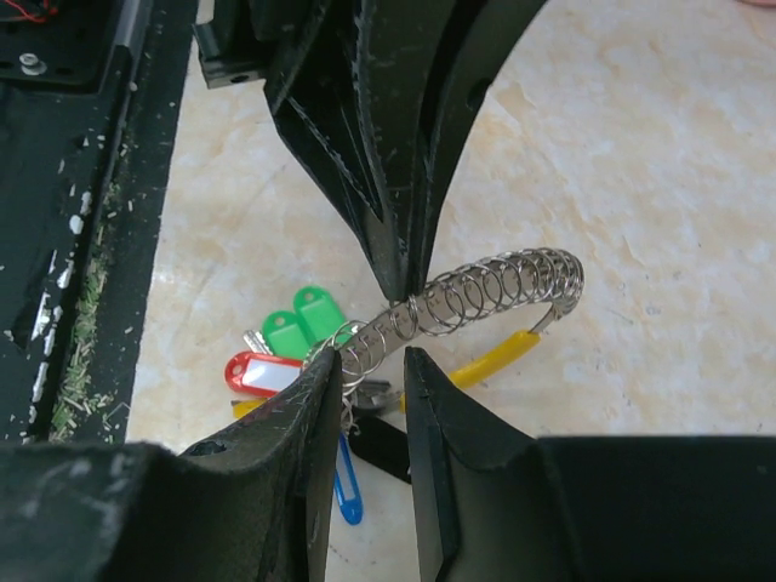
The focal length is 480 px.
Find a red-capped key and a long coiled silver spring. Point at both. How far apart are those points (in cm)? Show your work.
Red-capped key: at (260, 375), depth ≈ 24.8 cm
Long coiled silver spring: at (500, 284), depth ≈ 17.5 cm
Difference across the image ≈ 11.7 cm
Depth difference = 24.8 − 17.5 = 7.3 cm
Straight-line distance = √(difference across the image² + depth difference²) = √(11.7² + 7.3²) = 13.8 cm
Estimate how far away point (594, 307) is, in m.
0.303
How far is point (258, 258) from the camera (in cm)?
28.0
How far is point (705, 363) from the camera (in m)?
0.298
